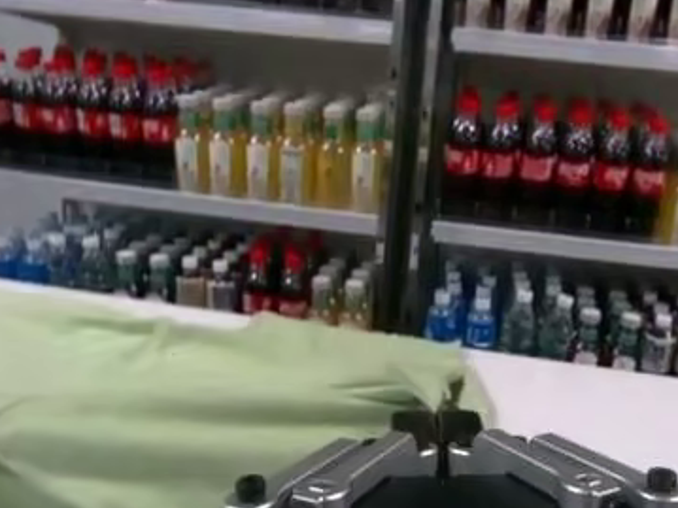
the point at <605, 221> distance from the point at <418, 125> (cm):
41
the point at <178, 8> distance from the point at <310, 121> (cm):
31
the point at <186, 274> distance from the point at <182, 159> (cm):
24
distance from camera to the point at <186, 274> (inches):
54
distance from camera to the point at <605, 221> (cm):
116
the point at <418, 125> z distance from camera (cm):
110
